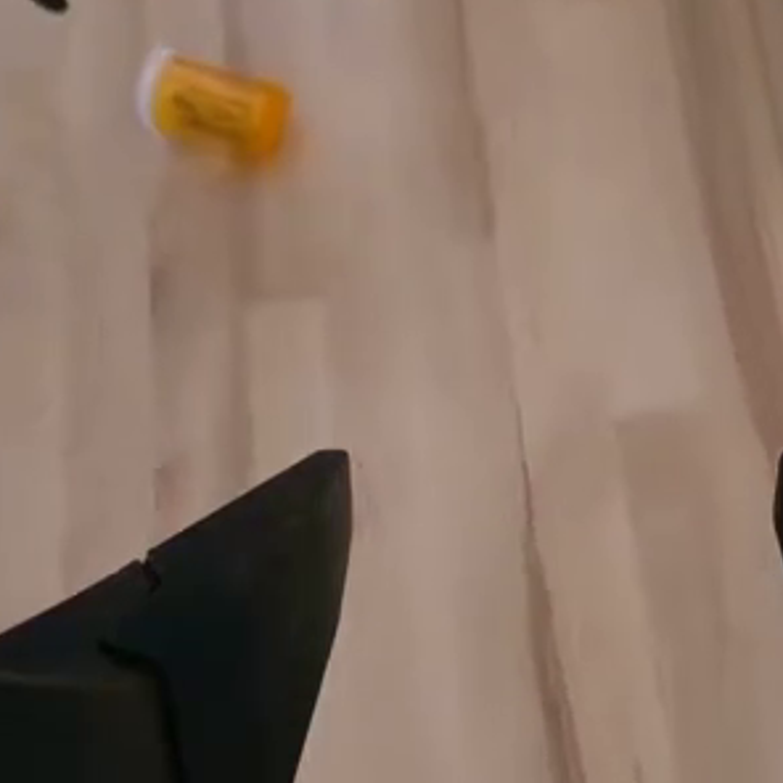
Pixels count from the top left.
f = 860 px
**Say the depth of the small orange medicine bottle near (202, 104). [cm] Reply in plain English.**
Along the camera's viewing axis, the small orange medicine bottle near (202, 104) is 44.2cm out.

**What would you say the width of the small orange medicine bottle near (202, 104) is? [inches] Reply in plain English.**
The width of the small orange medicine bottle near (202, 104) is 1.7in.

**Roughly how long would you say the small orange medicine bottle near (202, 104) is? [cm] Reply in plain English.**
Measured along its longest side, the small orange medicine bottle near (202, 104) is about 7.8cm.

